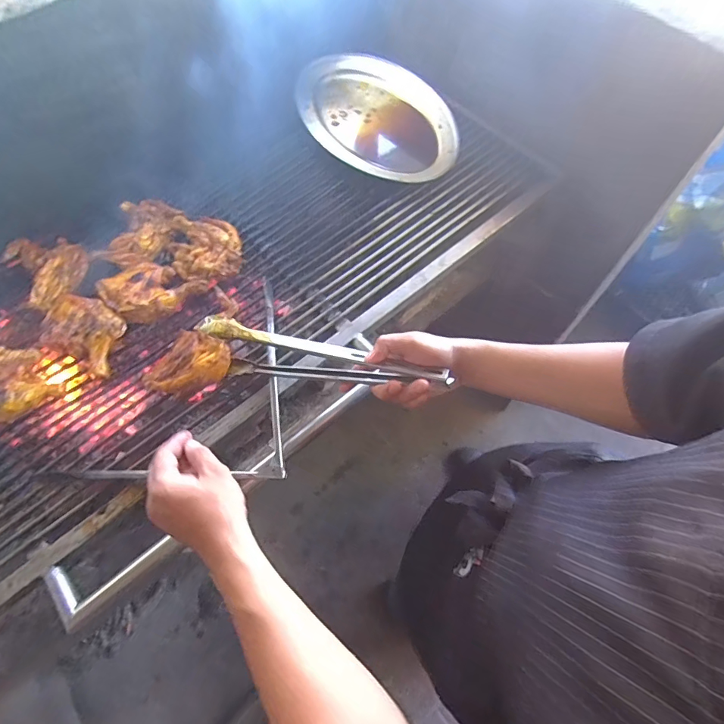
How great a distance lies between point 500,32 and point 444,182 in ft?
0.750

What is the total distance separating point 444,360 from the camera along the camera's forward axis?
1.657 ft

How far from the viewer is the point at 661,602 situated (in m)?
0.204

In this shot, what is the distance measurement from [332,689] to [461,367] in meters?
0.336

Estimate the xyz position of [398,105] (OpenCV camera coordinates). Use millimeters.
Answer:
(76, -530, 873)

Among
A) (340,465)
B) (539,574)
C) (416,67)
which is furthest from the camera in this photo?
(340,465)

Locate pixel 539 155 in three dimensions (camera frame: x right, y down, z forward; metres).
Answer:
(0.332, -0.386, 0.791)

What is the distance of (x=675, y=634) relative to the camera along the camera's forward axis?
192 millimetres

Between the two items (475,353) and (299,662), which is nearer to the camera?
(299,662)

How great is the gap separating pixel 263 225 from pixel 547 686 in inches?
28.71

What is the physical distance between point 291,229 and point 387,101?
14.46 inches

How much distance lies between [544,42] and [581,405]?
0.525 m

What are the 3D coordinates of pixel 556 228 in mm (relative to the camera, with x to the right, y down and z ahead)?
(396, -272, 860)

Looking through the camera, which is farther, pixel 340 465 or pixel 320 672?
pixel 340 465

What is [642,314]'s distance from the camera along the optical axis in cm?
161.2

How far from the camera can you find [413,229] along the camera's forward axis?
75.0 cm

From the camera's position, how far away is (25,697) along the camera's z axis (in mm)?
1073

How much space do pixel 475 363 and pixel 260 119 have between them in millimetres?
556

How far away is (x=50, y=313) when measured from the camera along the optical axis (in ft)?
2.162

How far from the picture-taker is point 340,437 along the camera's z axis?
5.031ft

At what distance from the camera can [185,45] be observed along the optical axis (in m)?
0.630

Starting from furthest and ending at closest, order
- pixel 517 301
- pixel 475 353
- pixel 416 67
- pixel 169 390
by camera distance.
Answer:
pixel 517 301 → pixel 416 67 → pixel 169 390 → pixel 475 353

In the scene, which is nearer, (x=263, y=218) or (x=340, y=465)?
(x=263, y=218)
